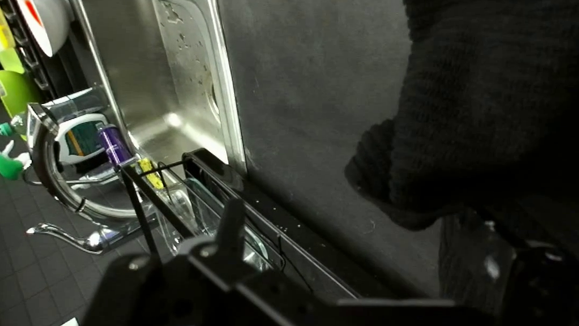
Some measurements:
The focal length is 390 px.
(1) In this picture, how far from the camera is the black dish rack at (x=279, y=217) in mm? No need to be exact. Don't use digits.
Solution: three hundred ninety-four millimetres
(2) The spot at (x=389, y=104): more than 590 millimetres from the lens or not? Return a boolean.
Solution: false
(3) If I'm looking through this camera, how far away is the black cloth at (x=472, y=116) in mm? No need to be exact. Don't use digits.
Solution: one hundred fifty-seven millimetres
